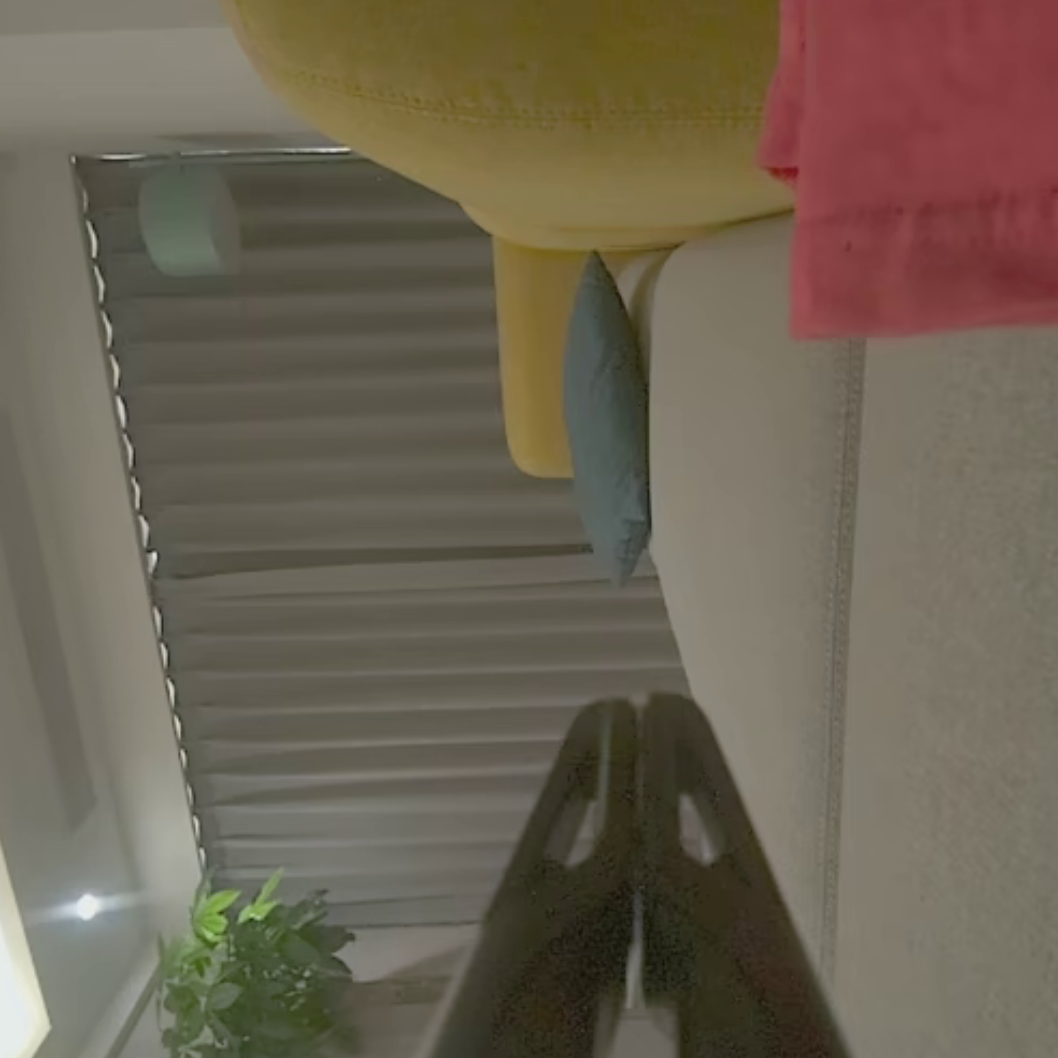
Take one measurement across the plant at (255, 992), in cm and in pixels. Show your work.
Physical size ≈ 63.1 cm
Edges: (191, 921), (313, 1057)
Apparent size = √((313 − 191)² + (1057 − 921)²) = 183 px
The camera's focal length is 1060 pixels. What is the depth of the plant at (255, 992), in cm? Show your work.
Depth = focal length × physical size ÷ apparent size = 1060 × 63.1 ÷ 183 = 365.5 cm
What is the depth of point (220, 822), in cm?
434.3
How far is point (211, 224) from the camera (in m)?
3.039
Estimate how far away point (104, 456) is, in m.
3.797
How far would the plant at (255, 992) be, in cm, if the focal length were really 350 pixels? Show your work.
Depth = focal length × physical size ÷ apparent size = 350 × 63.1 ÷ 183 = 120.7 cm
